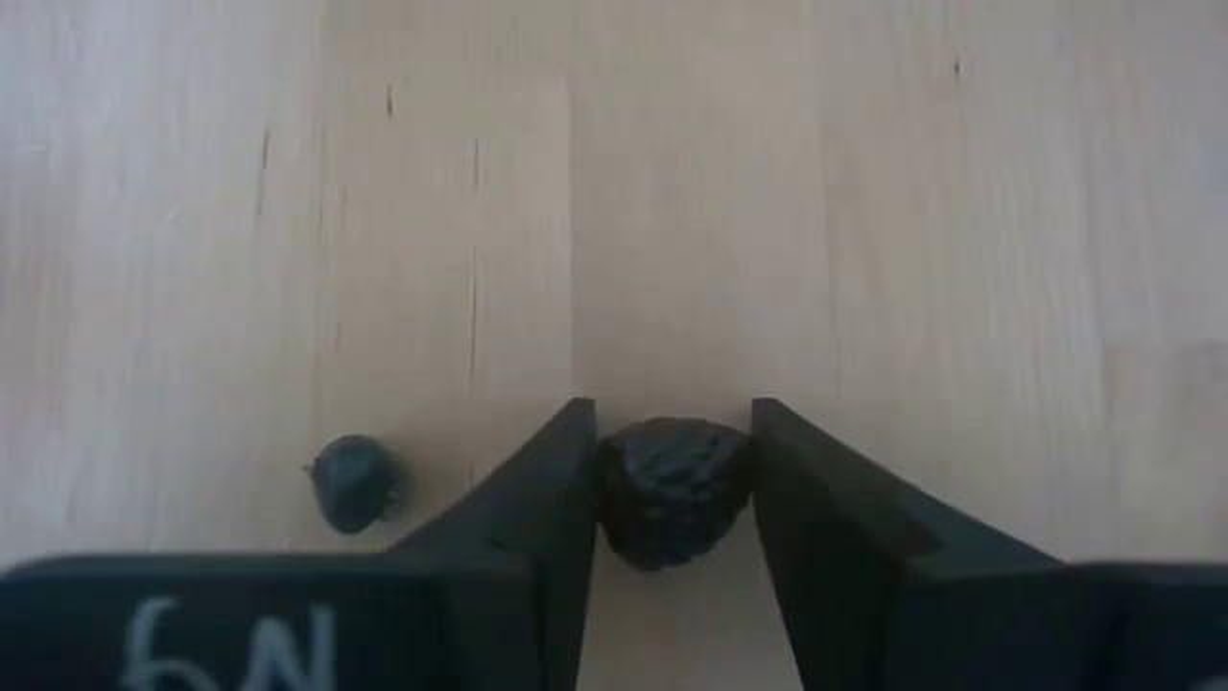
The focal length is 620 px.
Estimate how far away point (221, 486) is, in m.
0.096
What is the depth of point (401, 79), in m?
0.099
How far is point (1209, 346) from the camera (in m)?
0.092
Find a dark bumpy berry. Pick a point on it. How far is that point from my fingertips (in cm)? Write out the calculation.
Where the fingertips would meet: pixel (672, 448), depth ≈ 10.9 cm
Dark bumpy berry: pixel (670, 494), depth ≈ 8.8 cm
Ahead = object depth - fingertip depth = 8.8 - 10.9 = -2.1 cm
Right of the fingertips ≈ -0.2 cm
Down from the fingertips ≈ 0.3 cm
Total distance = √(ahead² + right² + down²) = √((-2.1)² + (-0.2)² + 0.3²) = 2.1 cm
